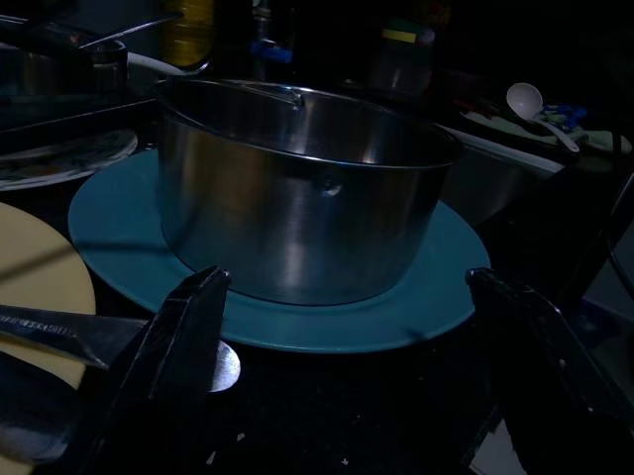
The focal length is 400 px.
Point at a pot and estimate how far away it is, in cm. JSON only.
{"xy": [298, 188], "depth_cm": 15.1}
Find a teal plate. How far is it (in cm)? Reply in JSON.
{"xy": [113, 215], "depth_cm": 19.7}
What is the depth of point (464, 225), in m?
0.259
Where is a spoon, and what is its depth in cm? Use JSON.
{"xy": [525, 99], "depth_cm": 77.7}
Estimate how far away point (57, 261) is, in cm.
15.6
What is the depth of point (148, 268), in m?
0.170
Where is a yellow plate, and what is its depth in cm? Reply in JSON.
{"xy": [45, 274], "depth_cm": 14.9}
